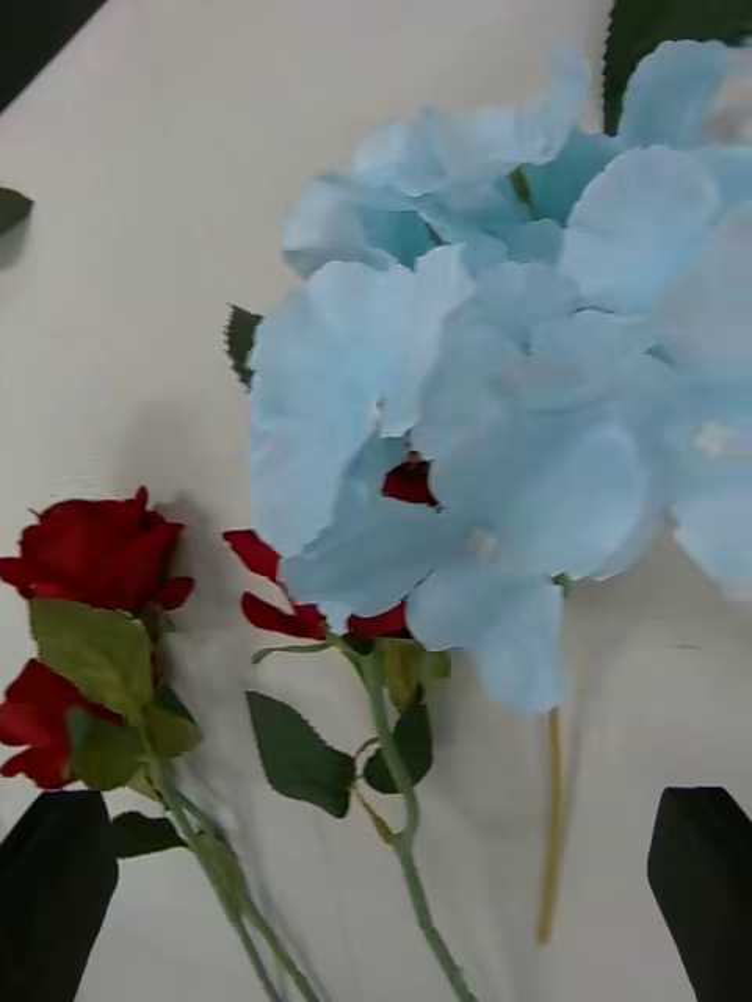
Question: Pushing the red flower @ (x=129, y=555) over toward the leaf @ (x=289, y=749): right or left, camera view?
Answer: right

Question: From the camera's view, a person staring at the leaf hears 'look at the red flower @ (x=129, y=555)'. Which way do they turn, right or left?
Answer: left

Question: Suppose the picture is drawn on a screen starting at its bottom row. Which shows up first, the red flower @ (x=129, y=555) or the leaf?
Answer: the leaf

